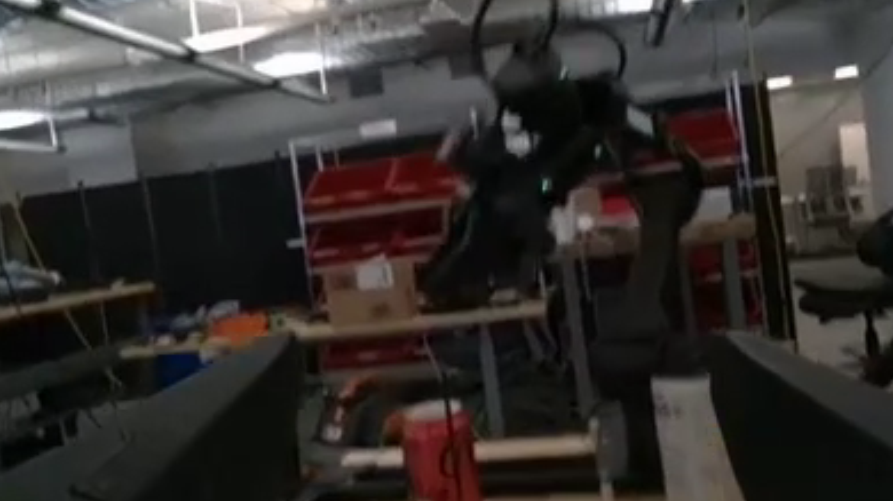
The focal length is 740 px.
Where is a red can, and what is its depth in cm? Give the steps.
Pixel: (438, 442)
Endpoints: (408, 476), (474, 467)
Apparent size = sqrt((474 - 408)^2 + (476 - 467)^2) = 67 px
Physical size: about 5.8 cm
Depth = focal length * physical size / apparent size = 740 * 5.8 / 67 = 64.1 cm
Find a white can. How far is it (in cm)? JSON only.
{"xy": [692, 454], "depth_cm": 53.1}
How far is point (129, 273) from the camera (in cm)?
394.9
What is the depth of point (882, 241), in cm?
312.2
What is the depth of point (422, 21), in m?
4.704
